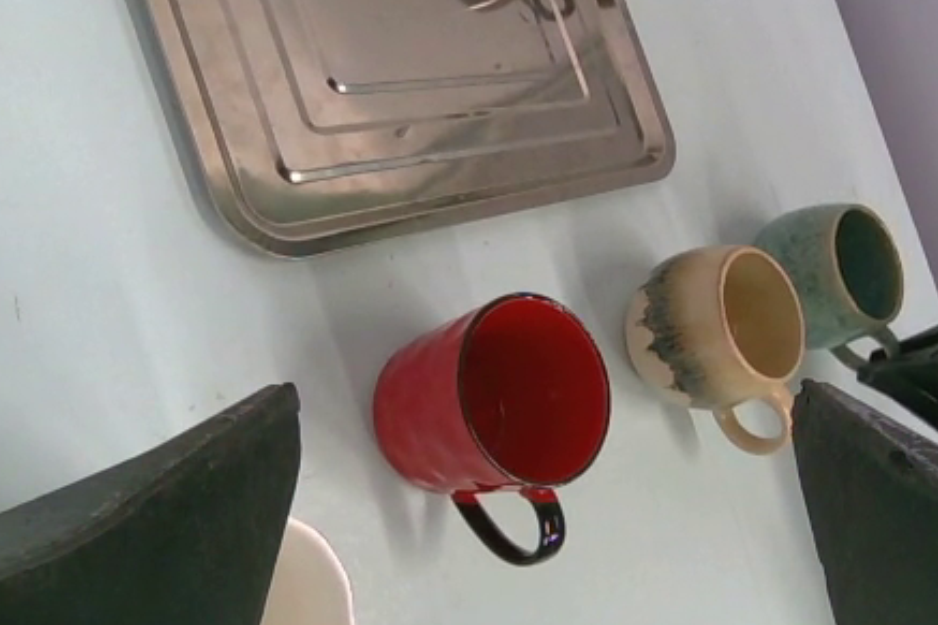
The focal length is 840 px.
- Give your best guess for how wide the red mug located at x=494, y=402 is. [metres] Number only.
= 0.099
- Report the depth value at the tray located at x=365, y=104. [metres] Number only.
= 0.459
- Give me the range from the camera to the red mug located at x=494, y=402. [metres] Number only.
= 0.452
